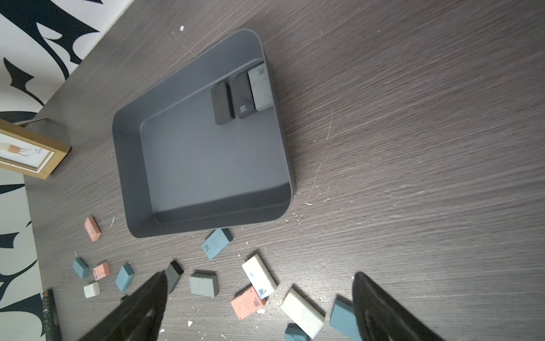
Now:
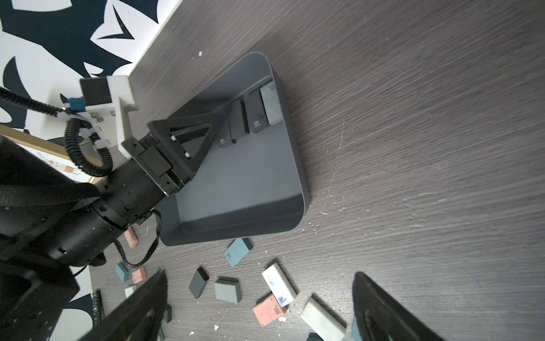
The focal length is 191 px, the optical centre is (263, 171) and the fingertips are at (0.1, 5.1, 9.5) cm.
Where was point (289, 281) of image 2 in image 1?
[270, 272]
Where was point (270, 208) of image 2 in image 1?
[253, 198]
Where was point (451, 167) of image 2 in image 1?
[430, 160]
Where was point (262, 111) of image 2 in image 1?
[250, 95]
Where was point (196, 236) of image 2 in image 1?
[171, 227]
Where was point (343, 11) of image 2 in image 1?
out of view
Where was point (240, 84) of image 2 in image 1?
[226, 65]
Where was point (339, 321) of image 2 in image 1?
[318, 310]
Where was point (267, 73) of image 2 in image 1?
[257, 54]
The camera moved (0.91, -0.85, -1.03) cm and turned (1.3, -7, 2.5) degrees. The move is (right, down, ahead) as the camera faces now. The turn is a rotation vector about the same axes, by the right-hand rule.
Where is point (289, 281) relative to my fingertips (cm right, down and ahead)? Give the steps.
Same point in image 1: (270, 272)
Lens distortion: small
With the camera's turn undone = (270, 272) rotated by (-1.3, 7, -2.5) degrees = (298, 278)
Parallax in x = 298 − 289 = 9 px, too small to triangulate
Depth ≈ 24.5 cm
Right of the camera ≈ 3.3 cm
Down from the camera ≈ 13.1 cm
From the fingertips = (right, down, depth) − fingertips = (3.3, 13.1, 24.5) − (0.1, 5.1, 9.5) = (3.2, 8.0, 15.0) cm
Between the fingers? no
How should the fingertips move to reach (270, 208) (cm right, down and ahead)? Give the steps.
Same point in image 1: (253, 198)
Lens distortion: small
With the camera's turn undone = (253, 198) rotated by (-1.3, 7, -2.5) degrees = (278, 202)
Parallax in x = 278 − 270 = 8 px, too small to triangulate
Depth ≈ 25.3 cm
Right of the camera ≈ 0.9 cm
Down from the camera ≈ 4.6 cm
From the fingertips = (right, down, depth) − fingertips = (0.9, 4.6, 25.3) − (0.1, 5.1, 9.5) = (0.8, -0.5, 15.8) cm
Between the fingers? no
